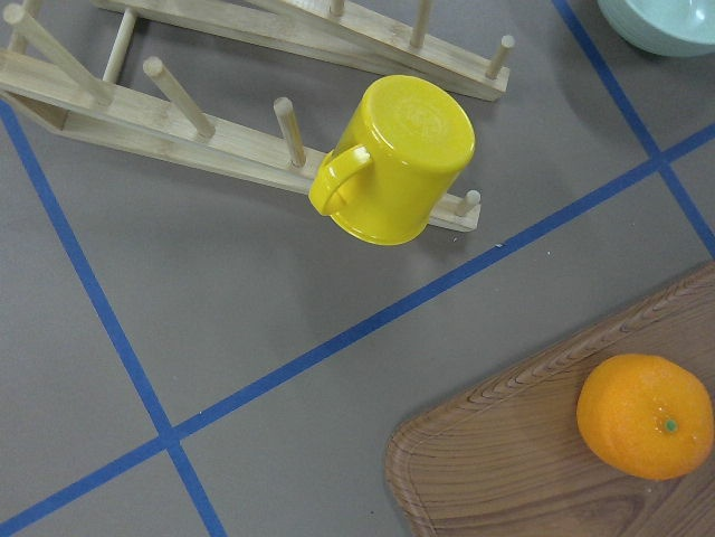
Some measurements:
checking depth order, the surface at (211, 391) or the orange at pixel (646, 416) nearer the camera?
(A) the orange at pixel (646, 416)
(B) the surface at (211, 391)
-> (A)
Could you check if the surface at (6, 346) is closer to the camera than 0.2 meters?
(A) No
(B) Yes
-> (A)
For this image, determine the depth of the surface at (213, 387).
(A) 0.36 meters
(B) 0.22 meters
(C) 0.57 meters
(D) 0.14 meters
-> (A)
